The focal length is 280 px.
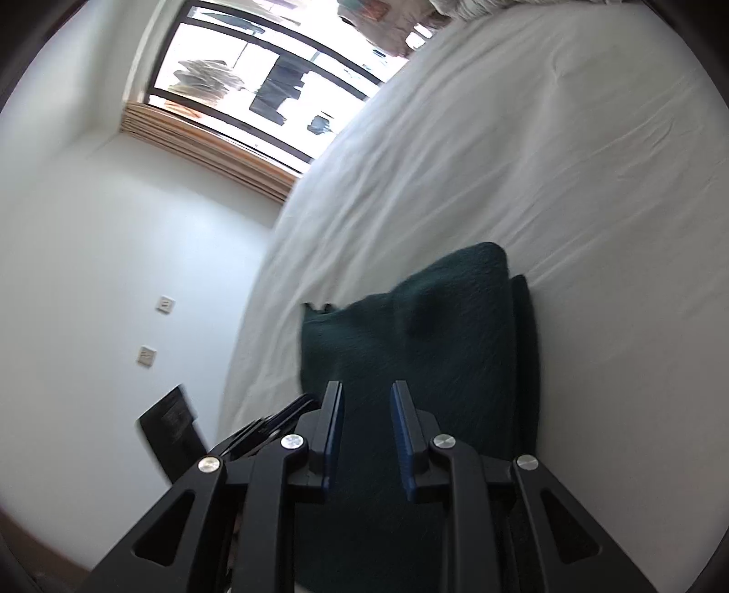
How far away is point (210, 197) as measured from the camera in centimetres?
180.9

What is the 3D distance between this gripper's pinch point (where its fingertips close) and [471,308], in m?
0.08

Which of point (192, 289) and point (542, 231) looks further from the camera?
point (192, 289)

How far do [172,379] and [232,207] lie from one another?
140.7 centimetres

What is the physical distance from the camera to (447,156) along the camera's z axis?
29.7cm

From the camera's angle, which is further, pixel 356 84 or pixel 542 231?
pixel 356 84

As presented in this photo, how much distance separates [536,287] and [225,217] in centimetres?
218.7

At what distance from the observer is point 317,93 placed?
192.3 centimetres

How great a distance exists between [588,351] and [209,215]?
2.21 m

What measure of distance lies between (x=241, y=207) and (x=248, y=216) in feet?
0.36

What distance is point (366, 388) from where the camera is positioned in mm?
200

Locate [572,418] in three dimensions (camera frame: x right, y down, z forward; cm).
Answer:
(10.5, 5.2, 10.1)

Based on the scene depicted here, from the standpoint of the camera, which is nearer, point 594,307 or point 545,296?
point 594,307

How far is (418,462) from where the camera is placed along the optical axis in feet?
0.25

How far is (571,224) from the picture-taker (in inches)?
5.60

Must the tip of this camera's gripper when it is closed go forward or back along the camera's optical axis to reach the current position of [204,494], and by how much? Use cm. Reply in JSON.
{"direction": "back", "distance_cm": 7.5}

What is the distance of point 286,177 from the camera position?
84.32 inches

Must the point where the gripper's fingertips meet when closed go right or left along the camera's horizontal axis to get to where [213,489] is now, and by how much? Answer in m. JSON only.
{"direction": "left", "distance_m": 0.043}

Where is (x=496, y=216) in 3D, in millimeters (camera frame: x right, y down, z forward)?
(113, -82, 203)

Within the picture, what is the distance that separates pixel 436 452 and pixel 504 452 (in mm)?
58

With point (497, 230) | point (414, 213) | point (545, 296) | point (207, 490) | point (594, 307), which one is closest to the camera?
point (207, 490)

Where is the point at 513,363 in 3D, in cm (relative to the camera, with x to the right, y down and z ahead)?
(7.7, 2.6, 12.6)

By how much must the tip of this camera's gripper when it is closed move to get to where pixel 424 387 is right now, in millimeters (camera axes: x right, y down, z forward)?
(36, 8, 31)

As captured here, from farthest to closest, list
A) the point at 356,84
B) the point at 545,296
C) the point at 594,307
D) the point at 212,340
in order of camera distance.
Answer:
the point at 356,84
the point at 212,340
the point at 545,296
the point at 594,307

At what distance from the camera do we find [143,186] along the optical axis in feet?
4.61

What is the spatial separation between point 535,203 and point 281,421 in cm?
26.4

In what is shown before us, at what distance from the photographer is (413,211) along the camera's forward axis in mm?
311
